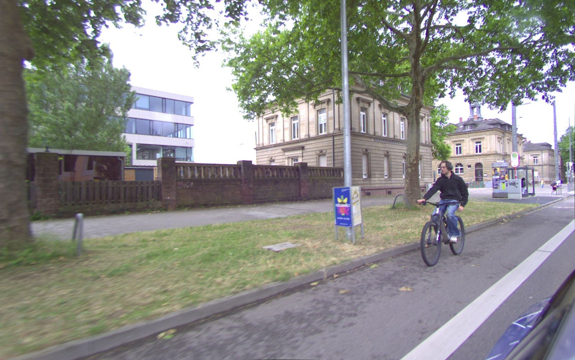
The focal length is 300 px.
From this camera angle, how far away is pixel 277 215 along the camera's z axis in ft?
40.8

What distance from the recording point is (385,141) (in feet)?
91.8

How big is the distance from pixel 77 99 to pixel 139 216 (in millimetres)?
15521

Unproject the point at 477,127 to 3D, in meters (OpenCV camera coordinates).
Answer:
(35.69, -8.68, 54.71)

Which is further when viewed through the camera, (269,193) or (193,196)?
(269,193)

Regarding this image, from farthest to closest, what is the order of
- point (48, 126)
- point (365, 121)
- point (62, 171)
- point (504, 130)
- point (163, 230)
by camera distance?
point (504, 130)
point (365, 121)
point (48, 126)
point (62, 171)
point (163, 230)

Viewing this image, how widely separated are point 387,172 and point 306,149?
8.16 metres

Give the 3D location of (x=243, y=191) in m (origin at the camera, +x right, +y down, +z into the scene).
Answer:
(-2.36, 0.85, 17.61)

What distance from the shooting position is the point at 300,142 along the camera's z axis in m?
28.3

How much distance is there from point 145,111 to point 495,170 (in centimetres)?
4588

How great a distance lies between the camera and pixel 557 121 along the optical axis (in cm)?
4689

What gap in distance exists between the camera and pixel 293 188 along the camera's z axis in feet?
66.5

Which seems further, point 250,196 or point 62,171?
point 250,196

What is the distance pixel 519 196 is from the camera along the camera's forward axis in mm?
21863

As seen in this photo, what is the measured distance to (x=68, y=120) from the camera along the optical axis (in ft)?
66.7

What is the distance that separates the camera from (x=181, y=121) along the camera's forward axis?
5021cm

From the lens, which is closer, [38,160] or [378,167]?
[38,160]

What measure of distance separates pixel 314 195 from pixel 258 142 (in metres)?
14.2

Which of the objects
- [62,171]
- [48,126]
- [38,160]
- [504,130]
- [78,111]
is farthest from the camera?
[504,130]

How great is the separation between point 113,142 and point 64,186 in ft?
51.3

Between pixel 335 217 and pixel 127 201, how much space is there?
10605 mm

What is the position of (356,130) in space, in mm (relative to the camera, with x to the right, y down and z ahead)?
(6185, -3770, 25309)

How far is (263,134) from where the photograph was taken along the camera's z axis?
109 ft
